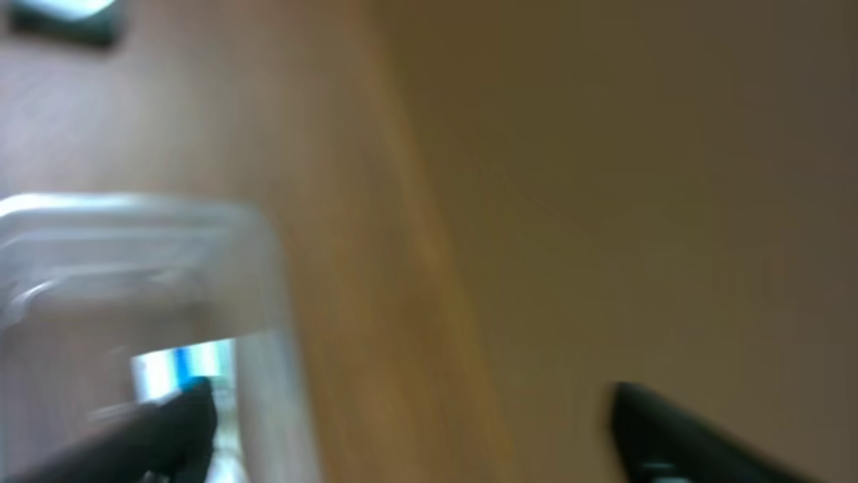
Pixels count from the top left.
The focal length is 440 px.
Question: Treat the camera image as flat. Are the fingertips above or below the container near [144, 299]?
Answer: below

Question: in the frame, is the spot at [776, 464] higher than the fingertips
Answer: no

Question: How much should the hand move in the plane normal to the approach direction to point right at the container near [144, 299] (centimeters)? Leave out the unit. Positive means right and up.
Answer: [-19.5, -9.0]

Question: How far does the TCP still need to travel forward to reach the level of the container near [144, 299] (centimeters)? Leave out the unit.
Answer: 18.0

